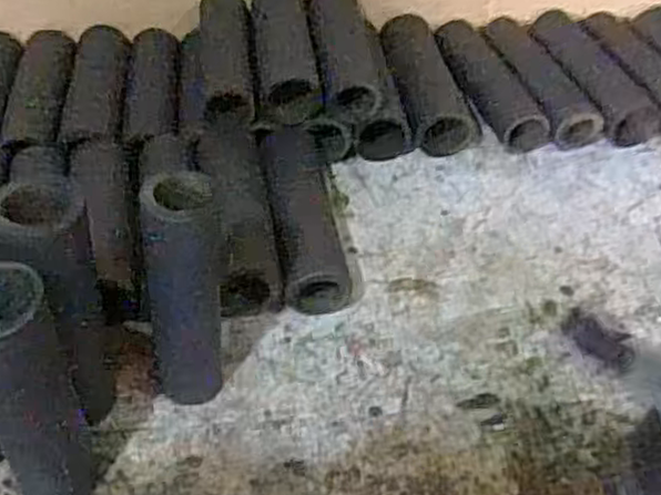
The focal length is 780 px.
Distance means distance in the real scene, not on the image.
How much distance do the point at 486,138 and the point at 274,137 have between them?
22.4 centimetres

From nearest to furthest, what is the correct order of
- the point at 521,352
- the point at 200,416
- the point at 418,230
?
1. the point at 200,416
2. the point at 521,352
3. the point at 418,230

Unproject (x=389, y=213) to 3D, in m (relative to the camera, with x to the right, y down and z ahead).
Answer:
(0.053, -0.031, 0.711)

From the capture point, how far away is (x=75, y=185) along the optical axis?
0.65 metres

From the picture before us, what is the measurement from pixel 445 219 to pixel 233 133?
0.20m

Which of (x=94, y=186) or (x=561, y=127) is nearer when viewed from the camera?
(x=94, y=186)

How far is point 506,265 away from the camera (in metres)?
0.68

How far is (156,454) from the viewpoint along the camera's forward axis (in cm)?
52.5

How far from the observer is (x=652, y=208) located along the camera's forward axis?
73.3 centimetres

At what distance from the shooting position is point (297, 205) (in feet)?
2.12

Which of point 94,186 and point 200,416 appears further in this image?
point 94,186

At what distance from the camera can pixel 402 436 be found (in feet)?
1.82

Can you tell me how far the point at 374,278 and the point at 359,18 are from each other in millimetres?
309

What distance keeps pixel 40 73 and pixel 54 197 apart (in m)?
0.18

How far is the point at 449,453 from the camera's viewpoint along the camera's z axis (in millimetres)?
549

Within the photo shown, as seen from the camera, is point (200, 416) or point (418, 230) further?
point (418, 230)

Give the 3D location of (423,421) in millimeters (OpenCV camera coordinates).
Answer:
(65, 124, 566)

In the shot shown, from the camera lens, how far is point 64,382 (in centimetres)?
53.6

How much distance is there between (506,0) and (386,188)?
0.895ft

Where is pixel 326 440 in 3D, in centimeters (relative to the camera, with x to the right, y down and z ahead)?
(-0.3, 13.3, 54.6)

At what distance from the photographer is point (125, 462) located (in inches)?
20.44

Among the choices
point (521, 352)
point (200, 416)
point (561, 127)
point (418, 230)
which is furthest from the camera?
point (561, 127)

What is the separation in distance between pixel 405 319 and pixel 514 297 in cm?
9.6
